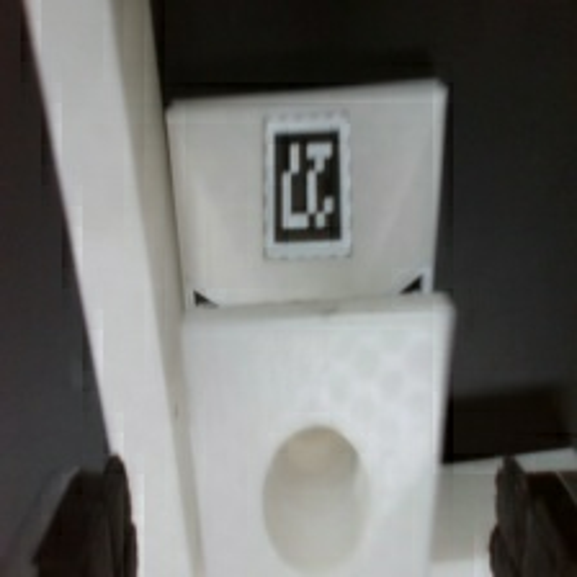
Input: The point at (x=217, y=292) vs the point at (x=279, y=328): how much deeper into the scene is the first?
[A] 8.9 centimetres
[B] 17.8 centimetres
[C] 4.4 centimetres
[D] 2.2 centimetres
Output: [C] 4.4 centimetres
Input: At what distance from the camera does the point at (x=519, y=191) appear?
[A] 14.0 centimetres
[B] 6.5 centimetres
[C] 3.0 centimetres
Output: [A] 14.0 centimetres
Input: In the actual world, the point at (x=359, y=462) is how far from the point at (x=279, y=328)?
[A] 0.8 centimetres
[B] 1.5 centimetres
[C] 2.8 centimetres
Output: [C] 2.8 centimetres
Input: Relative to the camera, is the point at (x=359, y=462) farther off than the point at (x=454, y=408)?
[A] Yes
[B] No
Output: [B] No
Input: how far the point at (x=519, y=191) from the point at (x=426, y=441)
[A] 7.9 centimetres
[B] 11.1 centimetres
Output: [A] 7.9 centimetres
